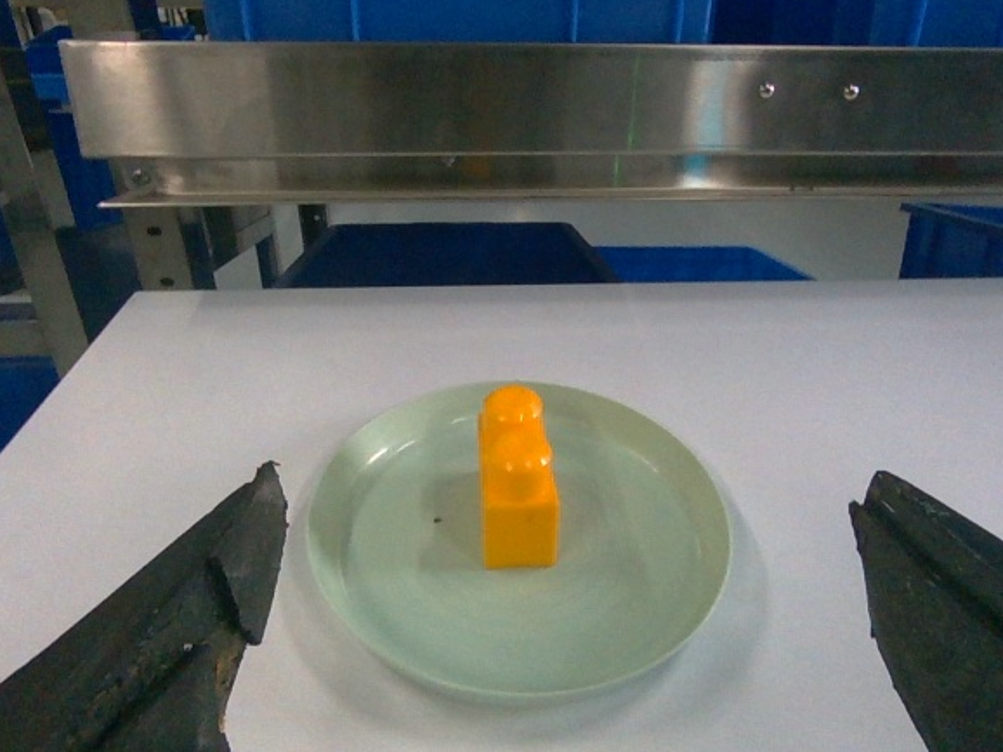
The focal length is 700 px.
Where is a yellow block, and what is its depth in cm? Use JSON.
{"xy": [519, 474], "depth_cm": 27.3}
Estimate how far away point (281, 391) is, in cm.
41.6
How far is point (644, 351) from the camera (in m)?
0.461
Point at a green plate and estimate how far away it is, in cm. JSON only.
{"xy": [663, 598], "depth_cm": 27.9}
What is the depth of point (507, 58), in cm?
42.7
